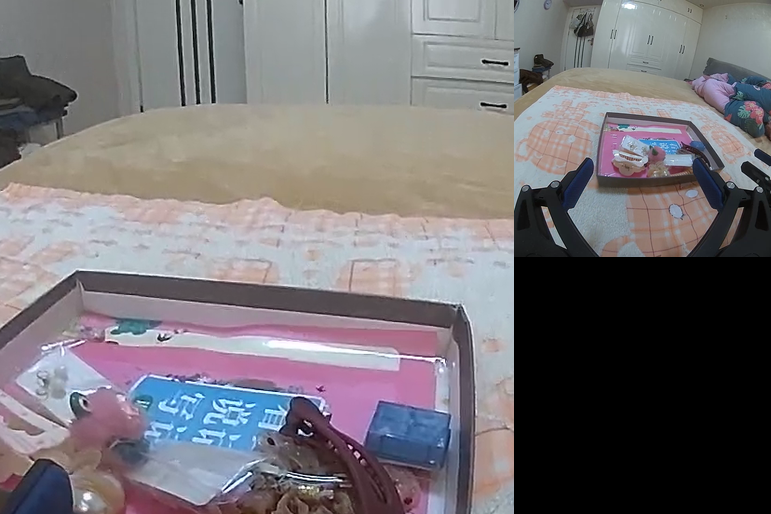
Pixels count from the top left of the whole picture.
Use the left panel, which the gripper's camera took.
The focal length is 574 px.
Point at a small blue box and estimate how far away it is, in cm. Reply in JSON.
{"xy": [408, 432], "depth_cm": 27.9}
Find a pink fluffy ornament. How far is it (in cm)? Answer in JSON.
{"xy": [108, 417], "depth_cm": 26.6}
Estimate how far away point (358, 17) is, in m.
2.386
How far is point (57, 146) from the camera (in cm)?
113.5
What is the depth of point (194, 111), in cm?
161.3
